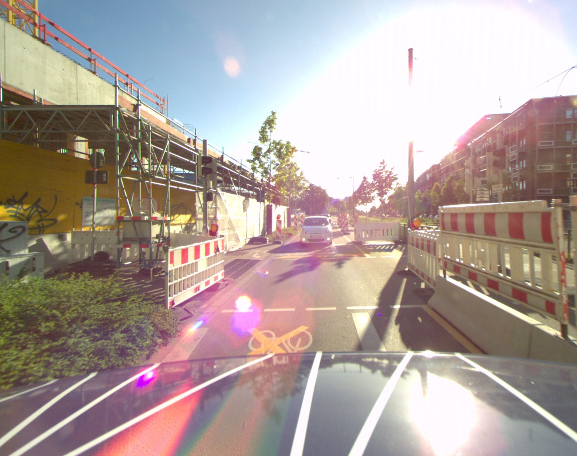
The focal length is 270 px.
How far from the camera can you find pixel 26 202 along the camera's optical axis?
6824 millimetres

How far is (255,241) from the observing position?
48.0 feet

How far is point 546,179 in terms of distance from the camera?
41.0m

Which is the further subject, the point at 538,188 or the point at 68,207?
the point at 538,188

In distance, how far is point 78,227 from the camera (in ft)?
26.8

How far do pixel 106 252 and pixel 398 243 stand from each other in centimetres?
1118

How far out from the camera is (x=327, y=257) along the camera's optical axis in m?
10.3

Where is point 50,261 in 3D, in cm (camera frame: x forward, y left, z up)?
(728, 562, -78)

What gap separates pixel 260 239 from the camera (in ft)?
48.2

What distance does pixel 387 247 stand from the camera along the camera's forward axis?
12195mm

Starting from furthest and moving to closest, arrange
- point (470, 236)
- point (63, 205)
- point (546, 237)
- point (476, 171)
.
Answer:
point (476, 171)
point (63, 205)
point (470, 236)
point (546, 237)

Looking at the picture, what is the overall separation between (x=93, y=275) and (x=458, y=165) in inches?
3361

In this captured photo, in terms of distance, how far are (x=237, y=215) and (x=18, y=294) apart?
846 cm

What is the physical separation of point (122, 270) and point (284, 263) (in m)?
4.56

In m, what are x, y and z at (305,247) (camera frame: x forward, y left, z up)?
(13.93, -0.96, -0.97)

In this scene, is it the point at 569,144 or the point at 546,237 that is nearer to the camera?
the point at 546,237

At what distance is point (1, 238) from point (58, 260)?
3.80 m

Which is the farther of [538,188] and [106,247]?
[538,188]

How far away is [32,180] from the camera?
22.6 feet

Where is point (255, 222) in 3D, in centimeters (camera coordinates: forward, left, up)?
(1518, 171, 31)

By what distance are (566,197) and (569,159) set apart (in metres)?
7.95

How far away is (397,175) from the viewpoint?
21.5 meters

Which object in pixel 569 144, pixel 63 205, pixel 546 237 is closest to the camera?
pixel 546 237
